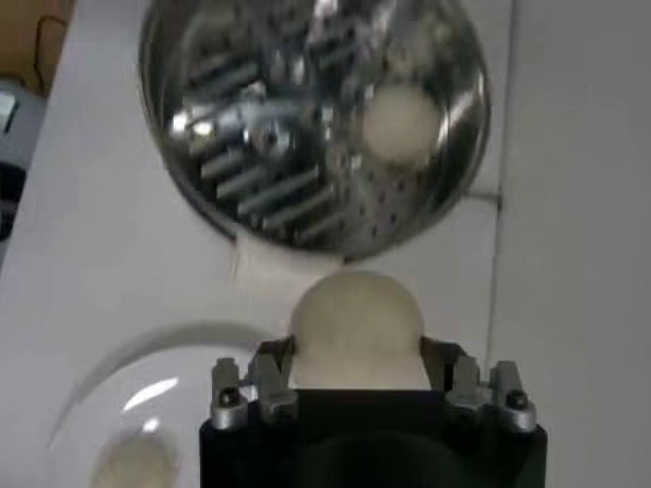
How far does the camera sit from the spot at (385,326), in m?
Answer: Approximately 0.23 m.
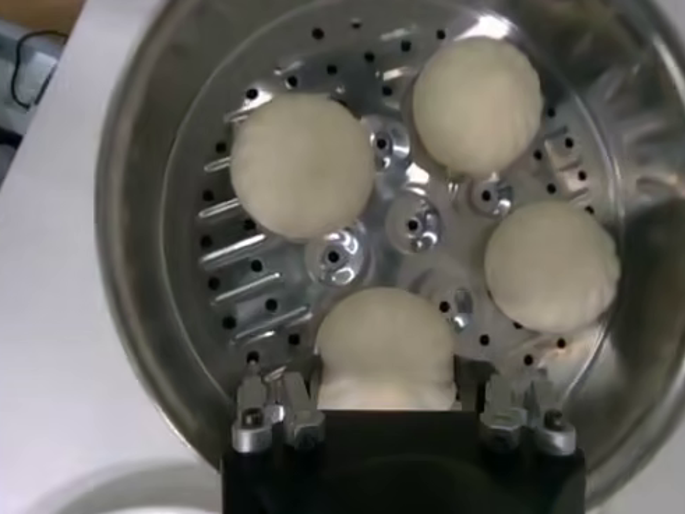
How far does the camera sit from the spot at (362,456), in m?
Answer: Approximately 0.14 m.
